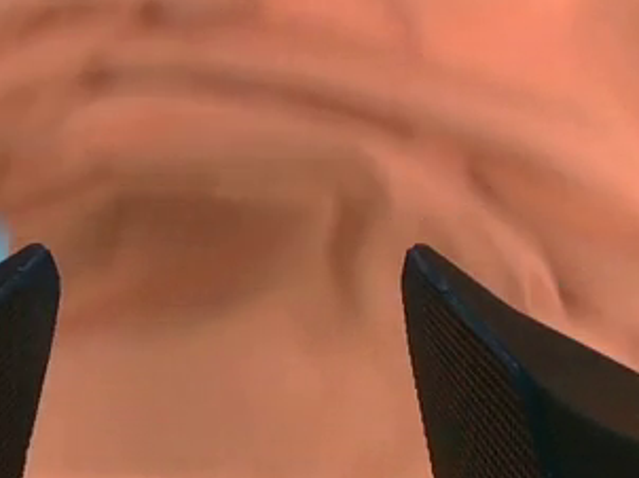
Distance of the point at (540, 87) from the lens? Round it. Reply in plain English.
I'd say 19 centimetres.
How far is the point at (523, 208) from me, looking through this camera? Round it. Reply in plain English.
Roughly 19 centimetres.
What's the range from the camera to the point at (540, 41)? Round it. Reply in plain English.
About 19 centimetres from the camera.
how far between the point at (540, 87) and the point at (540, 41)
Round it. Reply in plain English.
Looks like 1 centimetre.
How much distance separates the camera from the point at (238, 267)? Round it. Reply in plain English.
Approximately 19 centimetres.
